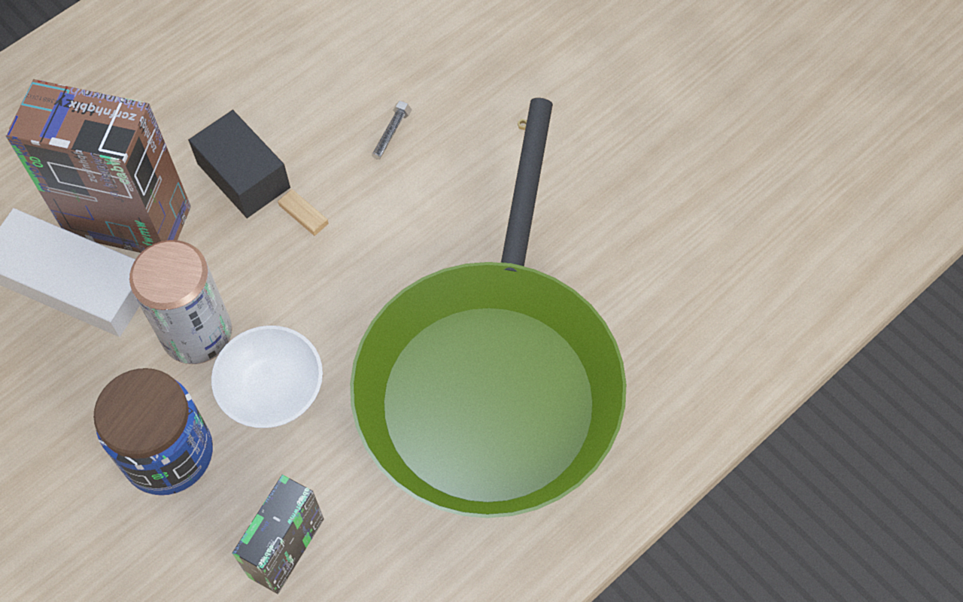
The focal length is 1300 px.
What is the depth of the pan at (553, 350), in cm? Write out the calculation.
Physical size ~ 20.6 cm
Edges: (440, 269), (625, 402)
Size in the image = sqrt((625 - 440)**2 + (402 - 269)**2) = 228 px
Depth = focal length * physical size / size in the image = 1300 * 20.6 / 228 = 117.5 cm
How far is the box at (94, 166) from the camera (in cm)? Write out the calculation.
Physical size ~ 16.0 cm
Edges: (13, 148), (183, 186)
Size in the image = sqrt((183 - 13)**2 + (186 - 148)**2) = 174 px
Depth = focal length * physical size / size in the image = 1300 * 16.0 / 174 = 119.5 cm
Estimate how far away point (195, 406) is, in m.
1.082
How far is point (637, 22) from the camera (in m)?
1.353
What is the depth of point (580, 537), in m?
1.109
